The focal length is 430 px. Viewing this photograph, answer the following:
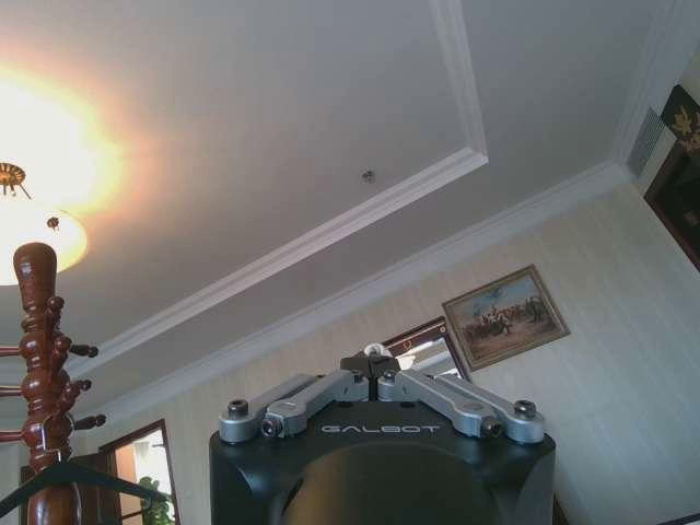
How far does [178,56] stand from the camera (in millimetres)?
1633

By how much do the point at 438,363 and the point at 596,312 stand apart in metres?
1.268

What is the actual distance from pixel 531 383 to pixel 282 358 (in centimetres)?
221.7

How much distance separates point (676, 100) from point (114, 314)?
3941 mm

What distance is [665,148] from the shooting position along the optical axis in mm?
2719

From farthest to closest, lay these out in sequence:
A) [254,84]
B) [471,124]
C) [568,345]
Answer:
1. [568,345]
2. [471,124]
3. [254,84]

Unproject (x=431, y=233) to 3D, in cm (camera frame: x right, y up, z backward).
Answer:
(71.8, 26.9, -355.2)

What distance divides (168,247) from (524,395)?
8.928ft

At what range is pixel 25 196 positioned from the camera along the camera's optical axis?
1.920 m

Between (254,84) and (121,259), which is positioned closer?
(254,84)

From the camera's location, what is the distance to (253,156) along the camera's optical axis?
7.397ft

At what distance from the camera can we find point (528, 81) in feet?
7.459

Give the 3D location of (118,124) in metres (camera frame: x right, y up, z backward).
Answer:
(-0.961, 0.605, -1.810)

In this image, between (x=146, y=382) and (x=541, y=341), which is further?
(x=146, y=382)

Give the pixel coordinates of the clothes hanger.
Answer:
[78, 481]

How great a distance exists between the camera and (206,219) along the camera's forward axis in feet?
8.525

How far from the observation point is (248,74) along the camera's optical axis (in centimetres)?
180.6

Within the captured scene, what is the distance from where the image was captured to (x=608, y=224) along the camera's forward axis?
3.359 meters
